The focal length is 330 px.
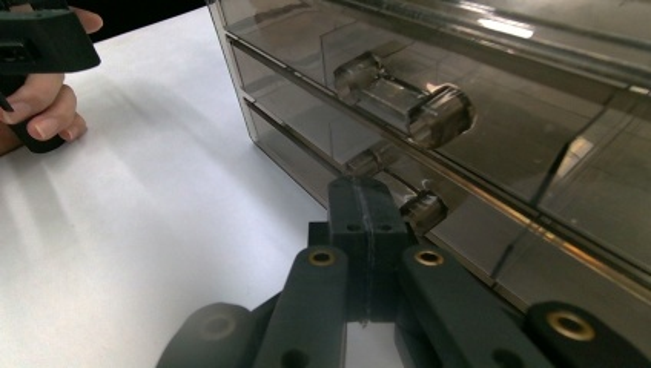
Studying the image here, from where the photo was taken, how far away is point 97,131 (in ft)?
0.786

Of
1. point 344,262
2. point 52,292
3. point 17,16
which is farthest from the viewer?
point 52,292

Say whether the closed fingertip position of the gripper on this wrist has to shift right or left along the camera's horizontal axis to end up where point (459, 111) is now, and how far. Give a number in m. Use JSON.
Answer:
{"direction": "right", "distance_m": 0.019}

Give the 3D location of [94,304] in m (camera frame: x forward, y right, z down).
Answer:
(0.146, -0.102, 0.053)

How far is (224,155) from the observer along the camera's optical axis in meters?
0.205

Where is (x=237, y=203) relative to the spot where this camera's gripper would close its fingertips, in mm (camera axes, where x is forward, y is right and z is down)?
(65, -55, 2)

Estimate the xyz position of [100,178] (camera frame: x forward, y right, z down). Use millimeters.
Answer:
(203, -137, -4)

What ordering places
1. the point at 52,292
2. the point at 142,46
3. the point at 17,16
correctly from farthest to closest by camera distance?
the point at 142,46, the point at 52,292, the point at 17,16

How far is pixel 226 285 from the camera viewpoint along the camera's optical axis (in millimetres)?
145

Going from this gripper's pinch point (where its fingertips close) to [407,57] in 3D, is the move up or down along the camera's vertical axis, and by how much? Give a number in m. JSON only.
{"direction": "up", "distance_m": 0.038}

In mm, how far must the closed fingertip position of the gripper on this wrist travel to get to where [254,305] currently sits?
62

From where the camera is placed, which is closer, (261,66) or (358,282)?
(358,282)

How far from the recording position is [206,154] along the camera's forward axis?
0.681 ft

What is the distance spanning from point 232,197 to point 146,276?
5.6cm

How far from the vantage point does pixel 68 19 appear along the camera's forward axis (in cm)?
12.9

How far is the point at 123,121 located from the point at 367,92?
228mm

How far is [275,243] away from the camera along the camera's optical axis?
158 millimetres

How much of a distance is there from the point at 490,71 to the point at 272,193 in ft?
0.436

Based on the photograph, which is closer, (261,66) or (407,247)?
(407,247)

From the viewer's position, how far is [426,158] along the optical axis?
7.8cm

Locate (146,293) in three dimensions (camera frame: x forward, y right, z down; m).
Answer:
(0.147, -0.079, 0.048)

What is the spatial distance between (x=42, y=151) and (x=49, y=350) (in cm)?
15.3

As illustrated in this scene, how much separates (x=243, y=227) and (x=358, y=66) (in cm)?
10.9

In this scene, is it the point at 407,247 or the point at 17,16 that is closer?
the point at 407,247

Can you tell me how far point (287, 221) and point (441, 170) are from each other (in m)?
0.103

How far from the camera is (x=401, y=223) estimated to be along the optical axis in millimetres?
76

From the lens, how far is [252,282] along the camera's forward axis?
145 mm
